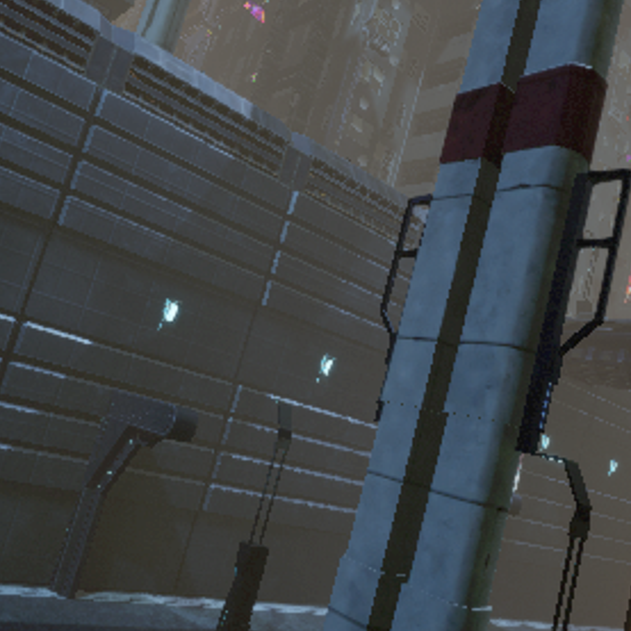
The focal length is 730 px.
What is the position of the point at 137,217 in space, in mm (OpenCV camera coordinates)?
(-4423, -2479, 18987)

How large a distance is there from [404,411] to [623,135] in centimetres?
5351

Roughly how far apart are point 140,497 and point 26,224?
7347mm

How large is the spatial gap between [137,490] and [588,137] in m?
14.6

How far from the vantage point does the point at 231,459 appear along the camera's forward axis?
20.7 metres

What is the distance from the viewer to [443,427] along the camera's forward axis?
9366 millimetres

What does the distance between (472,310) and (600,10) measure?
163 inches

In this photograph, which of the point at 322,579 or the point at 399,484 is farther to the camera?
the point at 322,579

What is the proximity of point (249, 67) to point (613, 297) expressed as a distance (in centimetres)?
3436

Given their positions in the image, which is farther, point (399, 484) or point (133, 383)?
point (133, 383)

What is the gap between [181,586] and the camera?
794 inches

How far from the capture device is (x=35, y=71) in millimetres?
17432

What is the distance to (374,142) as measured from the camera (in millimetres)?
38184

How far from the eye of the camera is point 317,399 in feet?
74.7

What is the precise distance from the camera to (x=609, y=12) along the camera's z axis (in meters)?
9.05

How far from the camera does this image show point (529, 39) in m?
10.1

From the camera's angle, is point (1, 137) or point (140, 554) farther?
point (140, 554)

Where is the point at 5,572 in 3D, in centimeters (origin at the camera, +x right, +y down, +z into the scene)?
(-712, 600, 1751)

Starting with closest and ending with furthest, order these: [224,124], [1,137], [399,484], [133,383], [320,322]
[399,484] → [1,137] → [133,383] → [224,124] → [320,322]

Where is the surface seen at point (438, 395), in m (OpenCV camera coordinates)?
(1.61, 1.03, 9.23)

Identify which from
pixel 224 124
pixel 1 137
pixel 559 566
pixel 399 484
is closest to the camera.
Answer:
pixel 399 484

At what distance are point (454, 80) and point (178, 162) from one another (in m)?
25.5

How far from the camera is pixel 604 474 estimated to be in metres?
32.7
